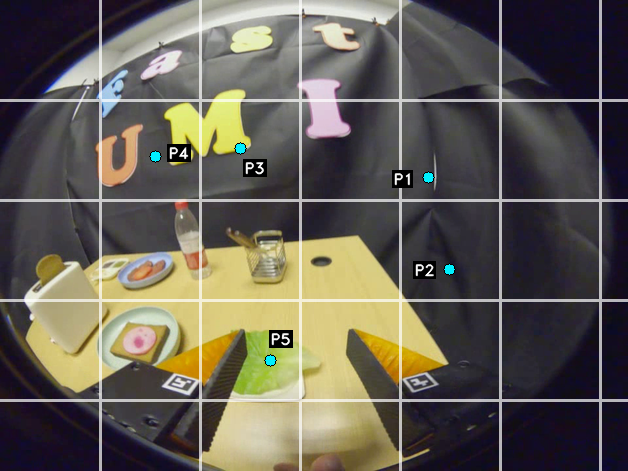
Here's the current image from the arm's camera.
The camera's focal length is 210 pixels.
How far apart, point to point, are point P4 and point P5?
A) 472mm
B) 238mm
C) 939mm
C

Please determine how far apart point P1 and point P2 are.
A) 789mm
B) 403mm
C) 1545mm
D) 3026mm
B

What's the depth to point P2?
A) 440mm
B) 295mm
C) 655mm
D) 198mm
C

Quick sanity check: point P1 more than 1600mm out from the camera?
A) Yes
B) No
B

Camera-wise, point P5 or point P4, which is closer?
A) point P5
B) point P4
A

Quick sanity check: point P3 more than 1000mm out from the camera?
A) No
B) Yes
A

